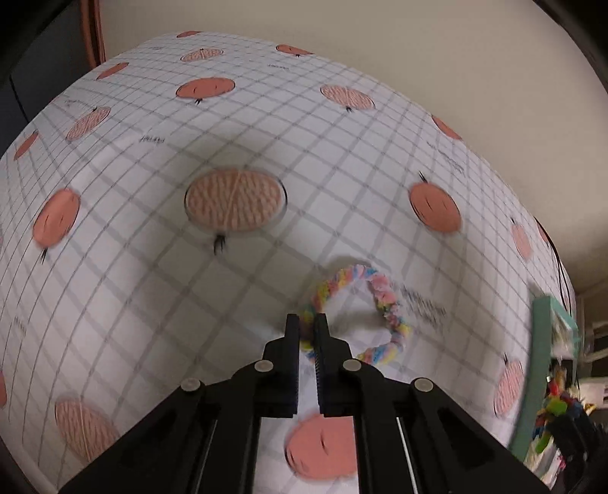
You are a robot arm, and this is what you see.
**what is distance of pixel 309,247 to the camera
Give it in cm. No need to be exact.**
16

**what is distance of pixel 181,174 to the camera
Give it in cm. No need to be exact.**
16

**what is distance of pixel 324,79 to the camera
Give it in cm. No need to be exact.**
25

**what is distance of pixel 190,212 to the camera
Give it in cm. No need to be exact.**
15

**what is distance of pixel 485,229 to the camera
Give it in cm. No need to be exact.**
21

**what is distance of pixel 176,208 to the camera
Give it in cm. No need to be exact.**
15

